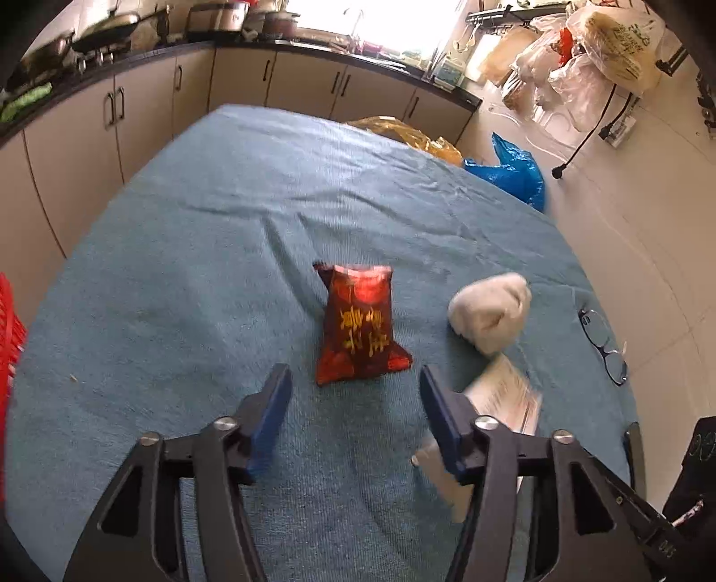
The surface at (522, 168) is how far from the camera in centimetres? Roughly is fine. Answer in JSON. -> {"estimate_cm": 69}
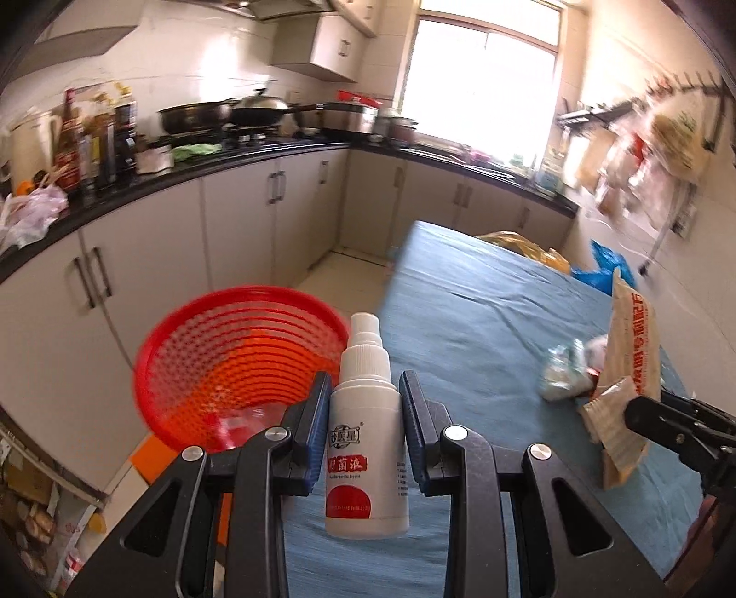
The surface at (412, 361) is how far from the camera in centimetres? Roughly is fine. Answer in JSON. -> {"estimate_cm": 26}
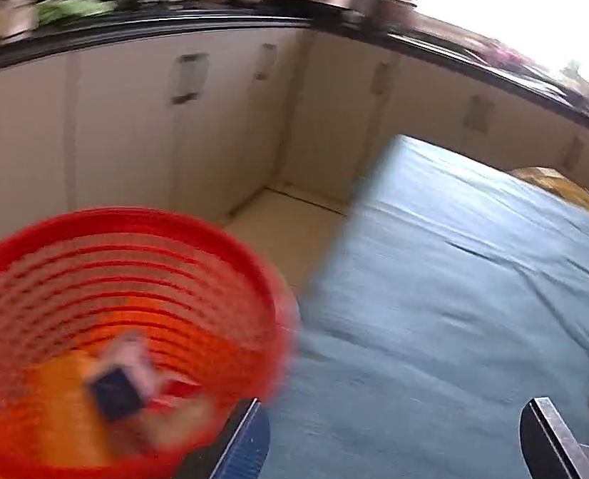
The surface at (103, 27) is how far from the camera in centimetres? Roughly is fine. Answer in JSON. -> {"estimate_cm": 71}
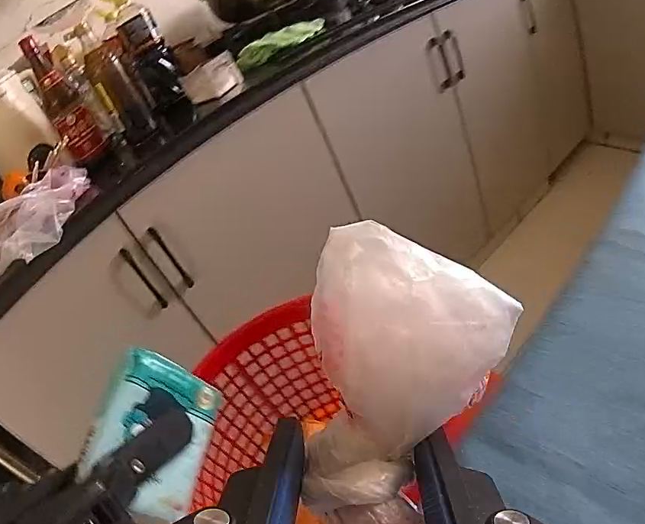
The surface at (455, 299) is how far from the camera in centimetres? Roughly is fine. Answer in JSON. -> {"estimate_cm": 10}
